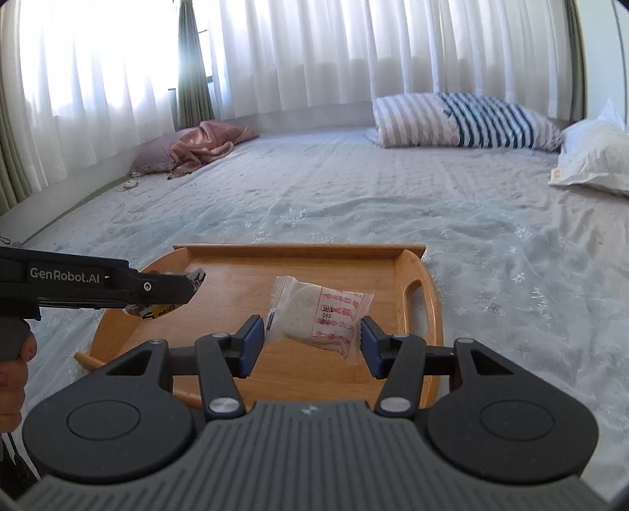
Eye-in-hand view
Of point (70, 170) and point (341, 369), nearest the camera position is point (341, 369).
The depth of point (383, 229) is 46 centimetres.
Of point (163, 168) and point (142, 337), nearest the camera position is point (142, 337).
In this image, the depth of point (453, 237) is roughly 40 centimetres.
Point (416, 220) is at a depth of 47 centimetres.
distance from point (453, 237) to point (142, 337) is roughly 44 centimetres
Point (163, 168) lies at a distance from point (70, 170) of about 44 centimetres.
